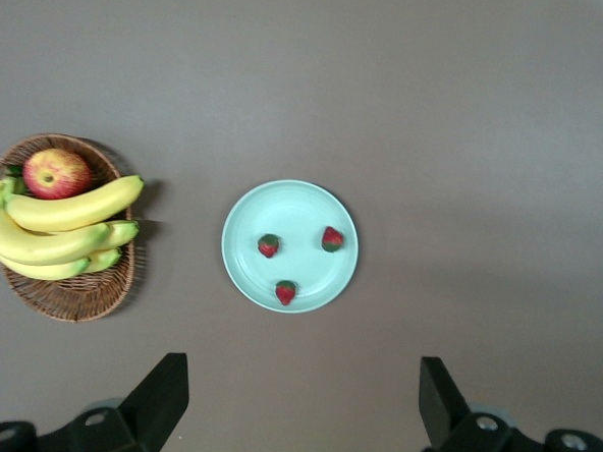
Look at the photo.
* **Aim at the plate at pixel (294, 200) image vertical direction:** Up
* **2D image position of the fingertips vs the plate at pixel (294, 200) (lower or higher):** Lower
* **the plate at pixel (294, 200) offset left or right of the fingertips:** Left 4.1 centimetres
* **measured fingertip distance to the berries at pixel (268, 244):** 41.1 centimetres
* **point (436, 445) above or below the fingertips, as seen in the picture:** Below
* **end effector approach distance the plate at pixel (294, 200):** 42.9 centimetres
